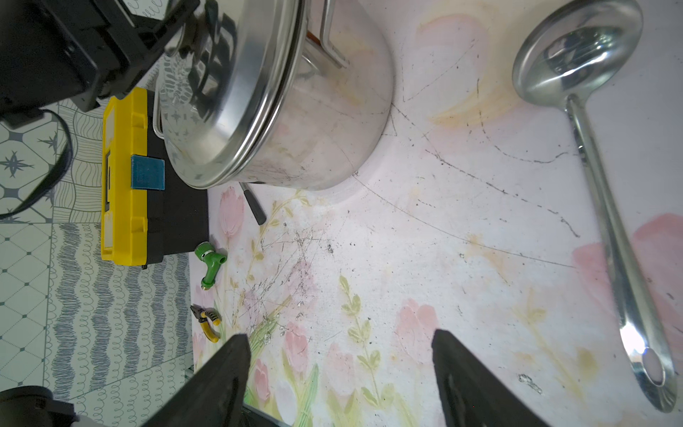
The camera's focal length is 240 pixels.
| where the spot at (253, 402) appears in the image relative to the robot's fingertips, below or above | below |
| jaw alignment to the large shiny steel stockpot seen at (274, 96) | left by 0.050 m / up by 0.078 m |
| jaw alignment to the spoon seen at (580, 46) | right by 0.177 m / up by 0.109 m |
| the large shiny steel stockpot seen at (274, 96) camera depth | 0.181 m |
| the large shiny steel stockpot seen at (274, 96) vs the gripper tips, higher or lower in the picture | higher |
